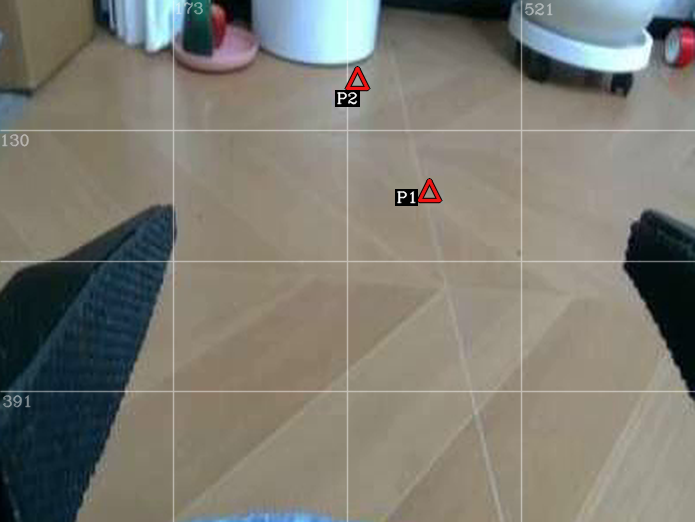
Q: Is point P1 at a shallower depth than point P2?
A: Yep
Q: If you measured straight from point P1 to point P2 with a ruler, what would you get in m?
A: Around 0.45 m, point to point.
